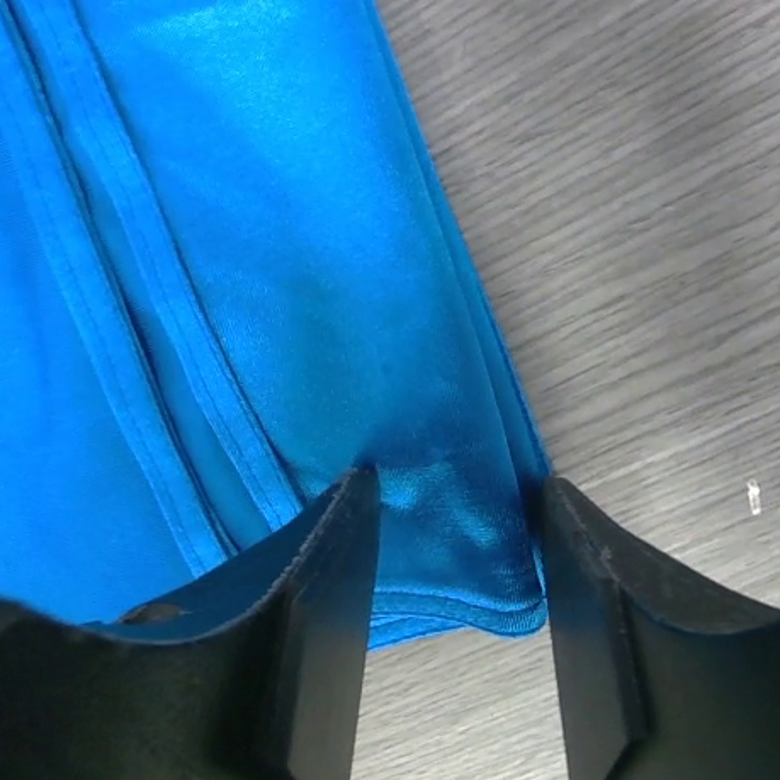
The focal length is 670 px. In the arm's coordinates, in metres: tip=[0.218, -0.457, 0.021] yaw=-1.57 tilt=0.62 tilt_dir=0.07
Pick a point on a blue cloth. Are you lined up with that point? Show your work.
Blue cloth: pixel (204, 305)
Where the gripper would land if lowered straight down: (457, 493)
Error right in the picture ≈ -0.051 m
Error up in the picture ≈ 0.042 m
Picture right, in the arm's axes = (cos(yaw), sin(yaw)) = (cos(-1.57), sin(-1.57)) = (0.001, -1.000)
Picture up, in the arm's axes = (-sin(yaw), cos(yaw)) = (1.000, 0.001)
Move = error right · picture right + error up · picture up = -0.051 · (0.001, -1.000) + 0.042 · (1.000, 0.001) = (0.042, 0.051) m
Goal = tip + move = (0.218, -0.457) + (0.042, 0.051) = (0.260, -0.406) m
Distance to move = √(0.042² + 0.051²) = 0.066 m
Lined up (within 0.02 m)? 0.066 ≥ 0.02, so no
